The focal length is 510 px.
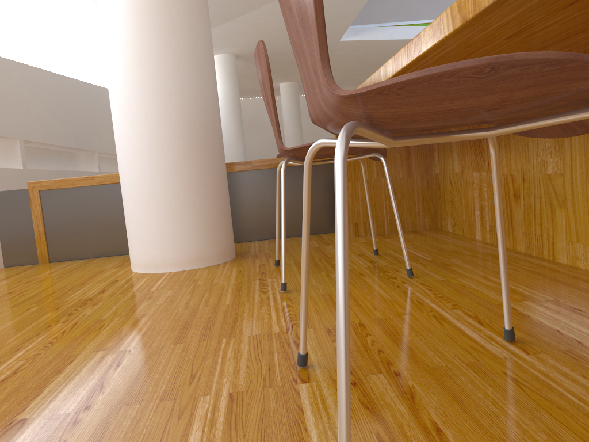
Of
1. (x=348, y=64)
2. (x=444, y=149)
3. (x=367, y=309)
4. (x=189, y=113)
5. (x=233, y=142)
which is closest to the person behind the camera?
(x=367, y=309)

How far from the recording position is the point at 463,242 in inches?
77.2

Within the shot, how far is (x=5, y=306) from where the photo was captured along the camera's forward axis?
5.22ft

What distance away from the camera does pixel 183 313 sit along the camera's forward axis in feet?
4.24

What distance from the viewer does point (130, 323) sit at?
49.1 inches

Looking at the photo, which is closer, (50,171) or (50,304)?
(50,304)

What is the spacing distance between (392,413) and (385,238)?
162 cm

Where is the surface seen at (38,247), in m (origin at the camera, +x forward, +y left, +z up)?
(2.53, 1.27, -0.13)

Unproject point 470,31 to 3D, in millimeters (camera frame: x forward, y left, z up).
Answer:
(939, -325, 349)

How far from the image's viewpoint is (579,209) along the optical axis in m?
1.34

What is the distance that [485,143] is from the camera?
6.03 feet

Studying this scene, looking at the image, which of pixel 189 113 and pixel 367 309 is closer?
pixel 367 309

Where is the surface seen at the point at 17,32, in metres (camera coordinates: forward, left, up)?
(4.94, 2.68, 1.83)

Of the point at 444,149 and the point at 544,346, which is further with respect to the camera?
the point at 444,149

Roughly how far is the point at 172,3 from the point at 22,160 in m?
3.29

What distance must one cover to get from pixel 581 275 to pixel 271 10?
6696 mm

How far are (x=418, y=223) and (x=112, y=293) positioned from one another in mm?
1430

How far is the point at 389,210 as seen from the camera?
2406 millimetres

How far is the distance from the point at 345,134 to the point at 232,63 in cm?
889

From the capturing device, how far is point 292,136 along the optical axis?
460 inches

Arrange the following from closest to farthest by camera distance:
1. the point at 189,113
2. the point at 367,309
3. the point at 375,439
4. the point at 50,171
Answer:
1. the point at 375,439
2. the point at 367,309
3. the point at 189,113
4. the point at 50,171

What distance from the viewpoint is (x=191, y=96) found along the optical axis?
75.4 inches

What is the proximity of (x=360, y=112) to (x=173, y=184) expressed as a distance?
1.48 metres
